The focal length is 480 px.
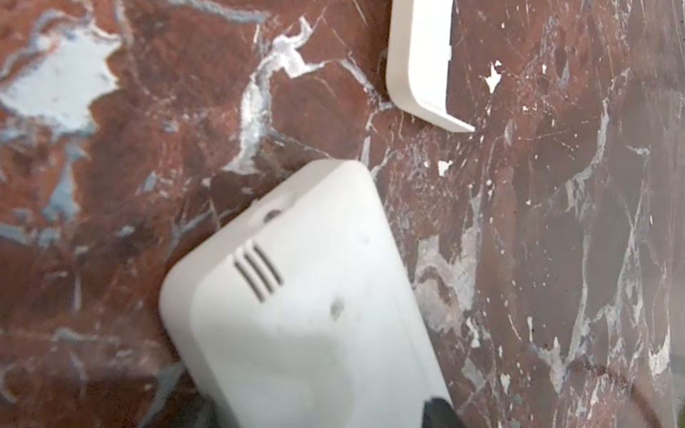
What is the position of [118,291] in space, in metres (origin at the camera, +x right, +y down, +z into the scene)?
(-0.041, 0.013, 0.088)

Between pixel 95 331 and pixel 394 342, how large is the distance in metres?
0.07

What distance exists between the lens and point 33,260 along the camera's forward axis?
0.255 feet

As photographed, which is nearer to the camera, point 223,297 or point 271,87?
point 223,297

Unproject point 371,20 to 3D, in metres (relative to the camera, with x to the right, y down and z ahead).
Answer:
(0.008, -0.053, 0.136)

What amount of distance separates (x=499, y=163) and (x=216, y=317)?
14.0 centimetres

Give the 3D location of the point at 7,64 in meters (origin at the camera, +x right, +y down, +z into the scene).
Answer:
(-0.054, -0.023, 0.073)

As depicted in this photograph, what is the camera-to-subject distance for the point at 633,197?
33.1 cm

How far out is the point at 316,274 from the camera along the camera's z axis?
100 millimetres

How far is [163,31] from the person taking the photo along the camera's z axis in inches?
3.58

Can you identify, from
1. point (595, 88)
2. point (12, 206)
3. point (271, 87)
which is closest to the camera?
point (12, 206)

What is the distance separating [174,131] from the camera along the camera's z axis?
0.309ft

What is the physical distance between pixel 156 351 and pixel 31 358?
0.02 m

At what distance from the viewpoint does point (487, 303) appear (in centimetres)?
18.8

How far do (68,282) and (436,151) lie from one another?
0.12 m

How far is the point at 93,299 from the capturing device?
0.09 meters

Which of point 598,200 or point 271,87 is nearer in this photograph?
point 271,87

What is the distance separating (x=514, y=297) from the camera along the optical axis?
0.673ft

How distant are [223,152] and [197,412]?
0.05 metres

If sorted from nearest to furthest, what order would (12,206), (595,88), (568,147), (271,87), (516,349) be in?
(12,206), (271,87), (516,349), (568,147), (595,88)

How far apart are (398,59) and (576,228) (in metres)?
0.17

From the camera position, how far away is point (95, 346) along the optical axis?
8.6 cm
